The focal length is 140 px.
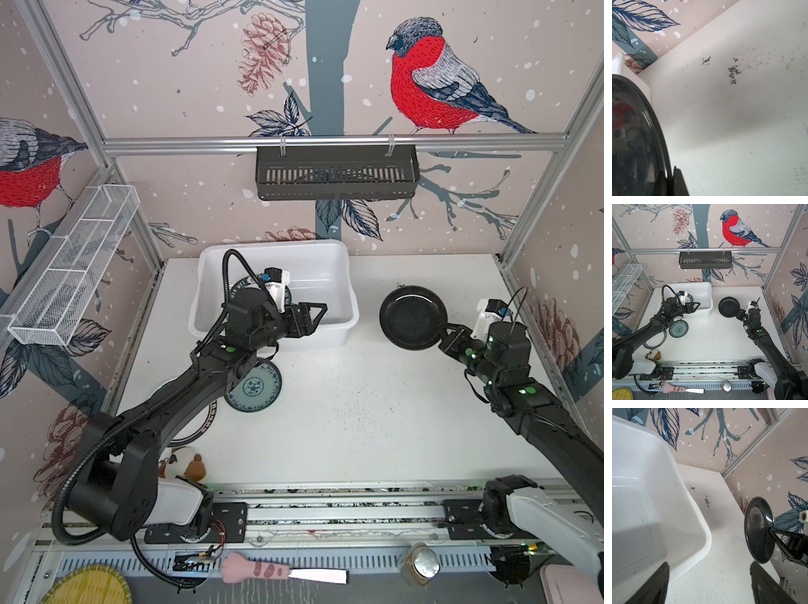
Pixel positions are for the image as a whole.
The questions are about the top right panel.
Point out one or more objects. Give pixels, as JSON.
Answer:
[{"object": "glossy black plate", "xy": [620, 144]}]

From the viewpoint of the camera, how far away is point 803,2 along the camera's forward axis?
354 mm

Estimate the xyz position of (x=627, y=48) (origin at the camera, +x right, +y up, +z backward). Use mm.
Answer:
(-309, 177, -483)

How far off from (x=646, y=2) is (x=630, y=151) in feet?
1.43

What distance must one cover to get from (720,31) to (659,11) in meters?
0.20

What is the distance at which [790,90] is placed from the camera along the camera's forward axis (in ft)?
0.95

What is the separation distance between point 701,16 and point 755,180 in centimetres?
43.8

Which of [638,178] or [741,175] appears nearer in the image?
[638,178]

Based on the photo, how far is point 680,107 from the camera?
37.6cm

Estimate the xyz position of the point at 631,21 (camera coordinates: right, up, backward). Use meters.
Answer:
(-0.253, 0.237, -0.418)

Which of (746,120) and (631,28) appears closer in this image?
(746,120)

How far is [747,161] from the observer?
0.877ft

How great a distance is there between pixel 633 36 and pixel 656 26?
3.56 inches

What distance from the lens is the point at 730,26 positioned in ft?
1.38

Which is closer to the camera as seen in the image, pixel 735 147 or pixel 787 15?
pixel 735 147

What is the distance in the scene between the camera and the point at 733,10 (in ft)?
1.45

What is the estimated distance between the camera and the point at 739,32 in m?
0.40

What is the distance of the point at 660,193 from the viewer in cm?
6.8
